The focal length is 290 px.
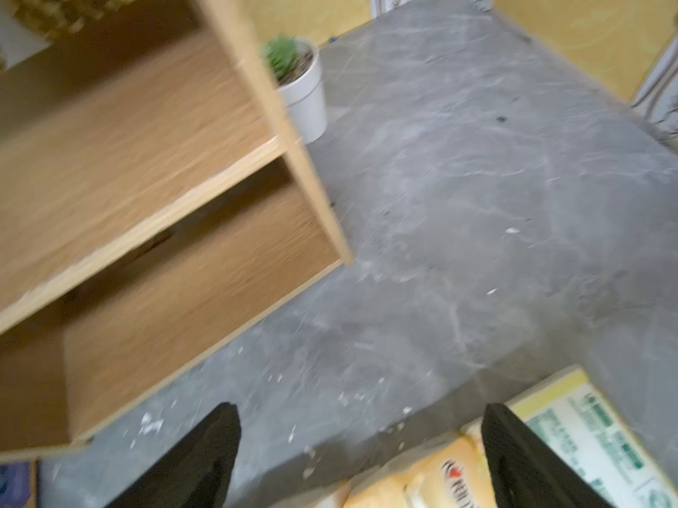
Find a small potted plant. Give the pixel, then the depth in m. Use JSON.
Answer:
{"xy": [298, 84], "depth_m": 0.328}

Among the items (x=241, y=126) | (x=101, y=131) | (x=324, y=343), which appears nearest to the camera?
(x=241, y=126)

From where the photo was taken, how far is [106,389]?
0.30m

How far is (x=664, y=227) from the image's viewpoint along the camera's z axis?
256mm

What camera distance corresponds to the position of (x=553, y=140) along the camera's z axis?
32.1cm

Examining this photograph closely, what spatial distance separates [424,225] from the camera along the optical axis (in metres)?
0.31

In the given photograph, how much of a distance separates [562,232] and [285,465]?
13.17 inches

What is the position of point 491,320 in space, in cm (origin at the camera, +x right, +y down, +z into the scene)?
(14.4, 5.8, 25.9)

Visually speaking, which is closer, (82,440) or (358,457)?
(358,457)

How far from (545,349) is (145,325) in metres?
0.39

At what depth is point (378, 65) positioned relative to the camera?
43.9cm

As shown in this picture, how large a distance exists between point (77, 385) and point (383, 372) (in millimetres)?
311

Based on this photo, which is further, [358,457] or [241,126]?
[358,457]

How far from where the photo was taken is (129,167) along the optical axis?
0.18 m

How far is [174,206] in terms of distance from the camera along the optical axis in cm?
16.3

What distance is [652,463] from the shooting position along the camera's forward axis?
0.525ft

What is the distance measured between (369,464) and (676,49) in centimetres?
52.7

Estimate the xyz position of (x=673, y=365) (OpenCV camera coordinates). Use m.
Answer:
(0.271, 0.085, 0.214)
